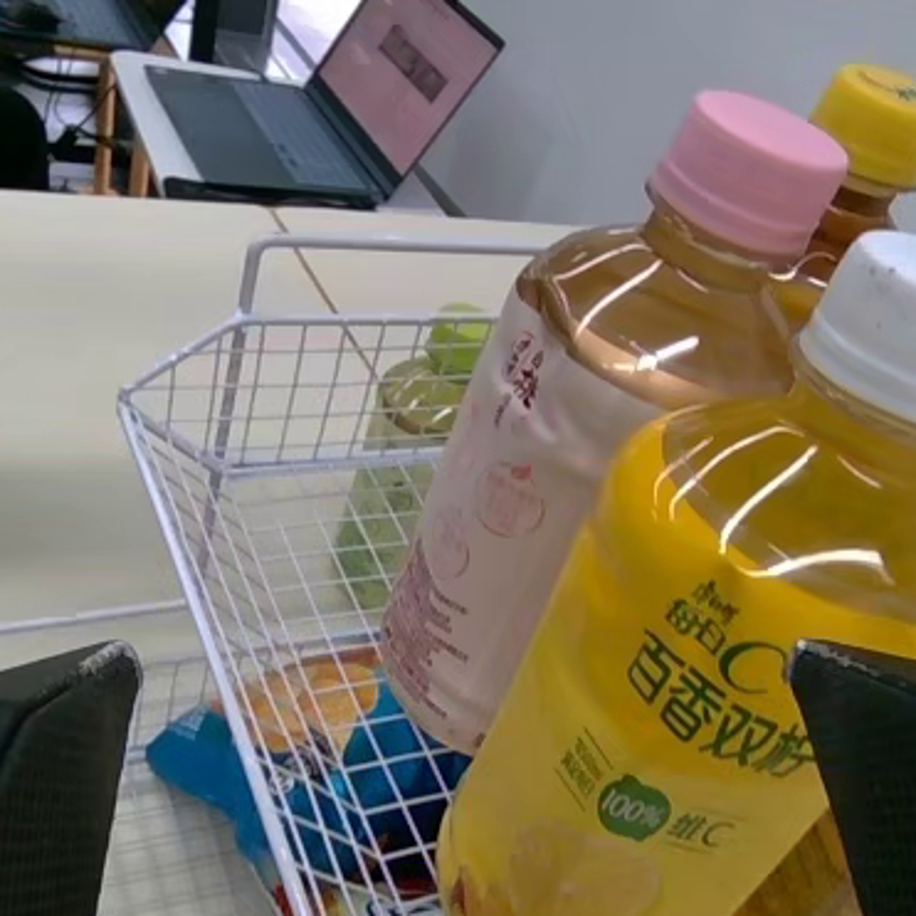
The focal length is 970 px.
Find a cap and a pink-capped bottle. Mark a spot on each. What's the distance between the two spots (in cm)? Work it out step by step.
Cap: at (751, 171), depth ≈ 17.3 cm
Pink-capped bottle: at (630, 324), depth ≈ 19.0 cm
Offset across the image ≈ 3.0 cm
Depth offset = 19.0 - 17.3 = 1.7 cm
Straight-line distance = √(offset across the image² + depth offset²) = √(3.0² + 1.7²) = 3.4 cm
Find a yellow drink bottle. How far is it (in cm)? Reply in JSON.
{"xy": [643, 781], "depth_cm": 16.6}
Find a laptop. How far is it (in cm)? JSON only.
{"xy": [339, 139], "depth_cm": 129.2}
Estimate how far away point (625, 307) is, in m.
0.192
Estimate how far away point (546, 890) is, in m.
0.195
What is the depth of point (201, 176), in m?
1.103
